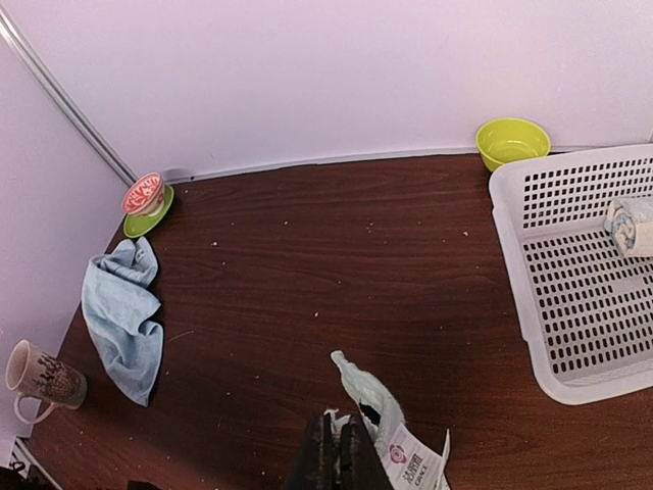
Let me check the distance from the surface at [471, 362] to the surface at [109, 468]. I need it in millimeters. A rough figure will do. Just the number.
549
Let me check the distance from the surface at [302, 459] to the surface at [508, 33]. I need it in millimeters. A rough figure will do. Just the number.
508
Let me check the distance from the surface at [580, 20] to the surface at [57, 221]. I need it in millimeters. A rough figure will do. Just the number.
1056
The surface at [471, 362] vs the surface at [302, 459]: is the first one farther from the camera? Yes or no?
yes
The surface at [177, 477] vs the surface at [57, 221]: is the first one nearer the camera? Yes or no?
yes
